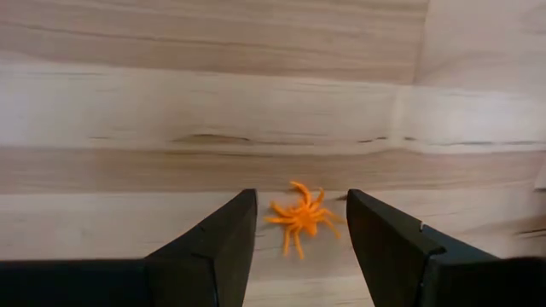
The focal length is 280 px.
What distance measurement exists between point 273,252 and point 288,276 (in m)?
0.014

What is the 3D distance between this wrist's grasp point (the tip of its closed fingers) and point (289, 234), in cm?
1.6

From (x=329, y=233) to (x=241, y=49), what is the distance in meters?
0.079

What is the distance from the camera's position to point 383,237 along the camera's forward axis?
0.075 m

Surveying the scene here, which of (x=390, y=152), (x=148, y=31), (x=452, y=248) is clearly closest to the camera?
(x=452, y=248)

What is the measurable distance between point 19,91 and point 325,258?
123 mm

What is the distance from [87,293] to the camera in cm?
3.5

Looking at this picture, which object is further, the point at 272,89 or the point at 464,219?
the point at 464,219

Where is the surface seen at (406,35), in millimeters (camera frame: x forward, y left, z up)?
(94, -44, 40)

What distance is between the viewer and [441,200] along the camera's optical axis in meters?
0.117

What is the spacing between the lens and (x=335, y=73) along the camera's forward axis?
9.5 centimetres

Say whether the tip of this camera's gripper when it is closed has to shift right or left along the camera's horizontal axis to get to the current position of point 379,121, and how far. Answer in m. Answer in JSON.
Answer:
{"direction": "right", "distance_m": 0.027}

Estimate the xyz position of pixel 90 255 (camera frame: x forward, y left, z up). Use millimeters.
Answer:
(102, 71, -39)

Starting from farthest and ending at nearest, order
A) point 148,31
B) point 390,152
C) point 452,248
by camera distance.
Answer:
point 390,152 → point 148,31 → point 452,248

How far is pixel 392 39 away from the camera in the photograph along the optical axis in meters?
0.094

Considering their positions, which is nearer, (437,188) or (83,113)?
(83,113)

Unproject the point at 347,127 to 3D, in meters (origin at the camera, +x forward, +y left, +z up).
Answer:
(0.101, -0.026, 0.009)

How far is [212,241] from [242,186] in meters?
0.040

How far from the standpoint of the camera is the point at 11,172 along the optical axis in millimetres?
89

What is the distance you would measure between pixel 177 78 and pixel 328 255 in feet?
0.299

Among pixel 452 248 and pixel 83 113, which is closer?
pixel 452 248

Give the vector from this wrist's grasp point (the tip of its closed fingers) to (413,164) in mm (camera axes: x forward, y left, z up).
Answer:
(0, -43, 14)

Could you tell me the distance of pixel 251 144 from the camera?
0.321 feet

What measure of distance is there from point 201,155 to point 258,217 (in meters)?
0.033

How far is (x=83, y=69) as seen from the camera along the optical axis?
0.274 ft

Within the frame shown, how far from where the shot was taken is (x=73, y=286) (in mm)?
34

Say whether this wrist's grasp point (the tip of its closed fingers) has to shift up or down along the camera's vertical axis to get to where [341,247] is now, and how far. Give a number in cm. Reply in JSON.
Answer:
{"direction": "down", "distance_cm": 2.2}
